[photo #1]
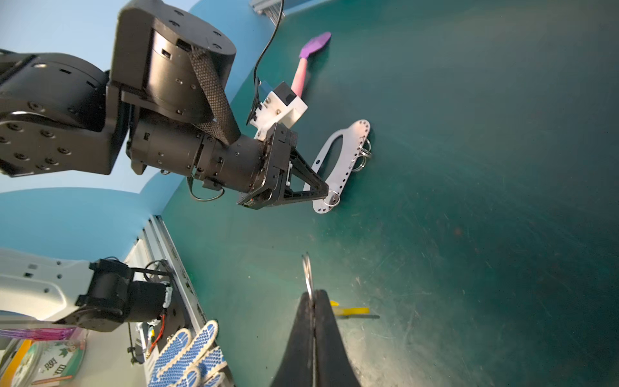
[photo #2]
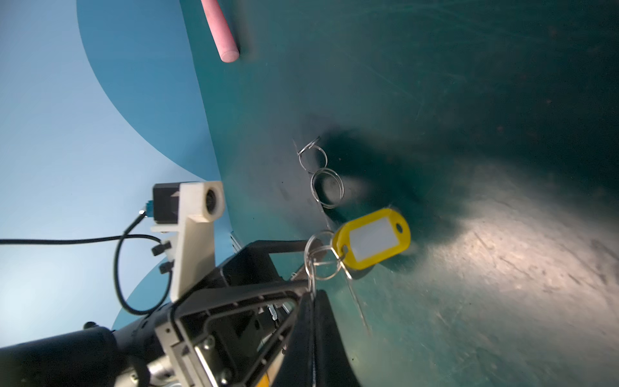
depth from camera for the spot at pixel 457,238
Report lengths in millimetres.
Its depth is about 120 mm.

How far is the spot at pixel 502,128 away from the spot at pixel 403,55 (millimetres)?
About 59 mm.

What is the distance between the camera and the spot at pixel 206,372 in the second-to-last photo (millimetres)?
I'd say 306 mm.

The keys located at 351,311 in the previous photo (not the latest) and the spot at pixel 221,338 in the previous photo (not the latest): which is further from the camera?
That would be the spot at pixel 221,338 in the previous photo (not the latest).

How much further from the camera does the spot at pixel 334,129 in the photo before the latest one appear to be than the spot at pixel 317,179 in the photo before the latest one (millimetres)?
Depth difference is 103 mm.

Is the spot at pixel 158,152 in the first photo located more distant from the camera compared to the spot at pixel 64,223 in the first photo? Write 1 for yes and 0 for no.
0

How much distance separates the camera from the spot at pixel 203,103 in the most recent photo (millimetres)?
The spot at pixel 203,103 in the most recent photo sits about 559 mm away.

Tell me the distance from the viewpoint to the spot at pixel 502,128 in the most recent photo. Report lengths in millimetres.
It's about 93 mm away.

